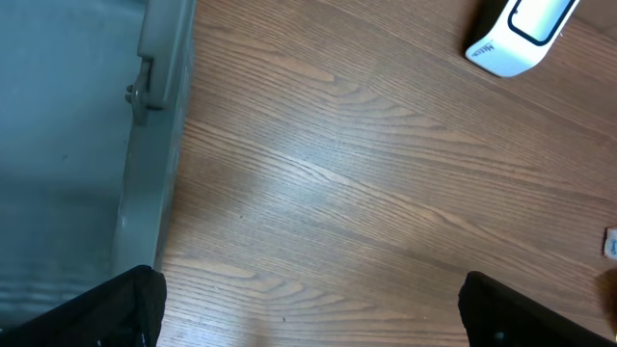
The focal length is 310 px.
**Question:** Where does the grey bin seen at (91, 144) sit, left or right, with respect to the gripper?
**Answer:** left

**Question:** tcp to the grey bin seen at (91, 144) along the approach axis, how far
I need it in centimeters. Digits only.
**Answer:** 26.6

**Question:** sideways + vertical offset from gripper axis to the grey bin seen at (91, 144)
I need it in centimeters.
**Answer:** 25.3 to the left and 5.4 down

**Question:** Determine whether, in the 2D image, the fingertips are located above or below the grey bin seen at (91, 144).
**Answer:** below

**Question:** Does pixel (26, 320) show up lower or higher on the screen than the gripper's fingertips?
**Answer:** lower

